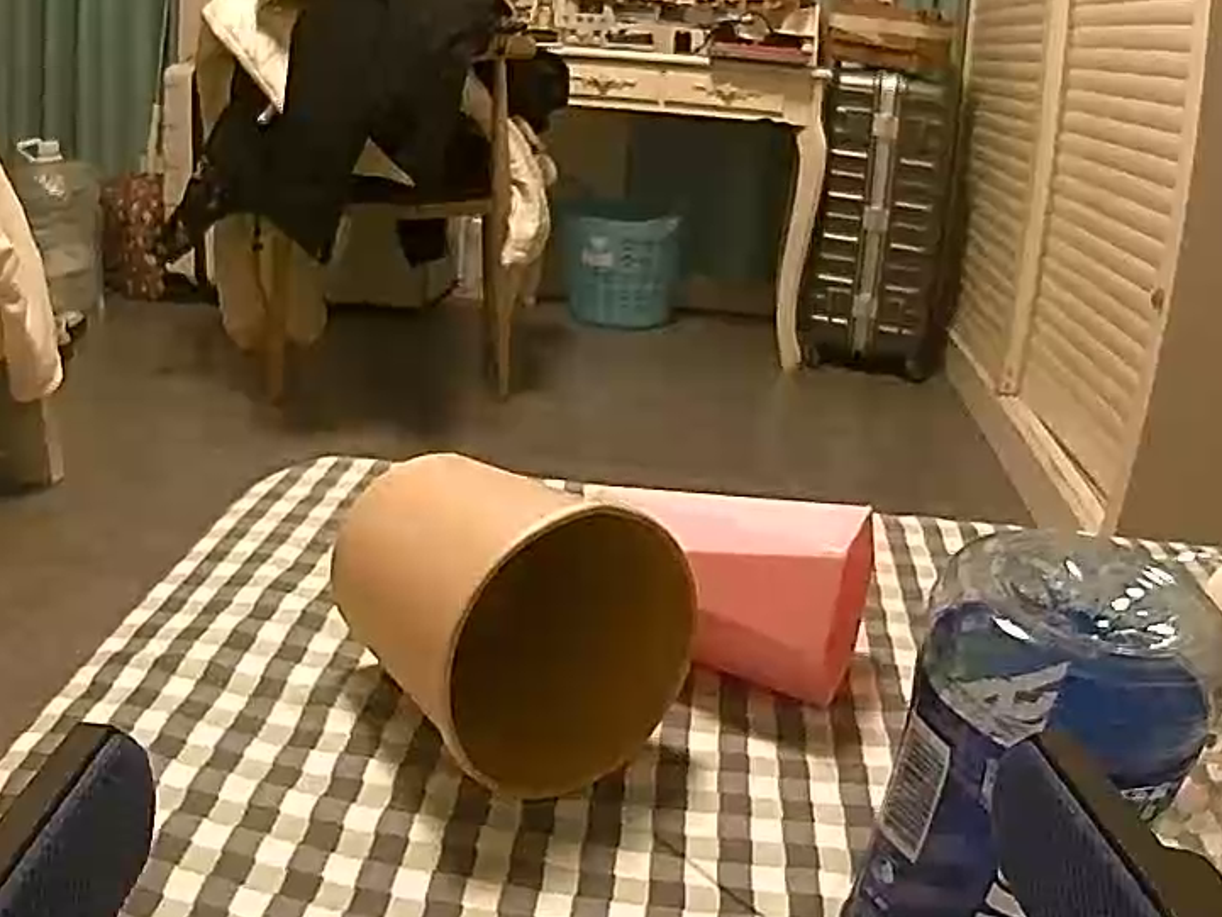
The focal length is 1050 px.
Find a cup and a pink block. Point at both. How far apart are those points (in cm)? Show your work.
Cup: at (527, 609), depth ≈ 34.4 cm
Pink block: at (782, 570), depth ≈ 32.5 cm
Difference across the image ≈ 8.3 cm
Depth difference = 34.4 − 32.5 = 1.9 cm
Total distance = √(difference across the image² + depth difference²) = √(8.3² + 1.9²) = 8.5 cm
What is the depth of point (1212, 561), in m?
0.451
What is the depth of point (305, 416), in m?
1.979
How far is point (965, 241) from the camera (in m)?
2.427
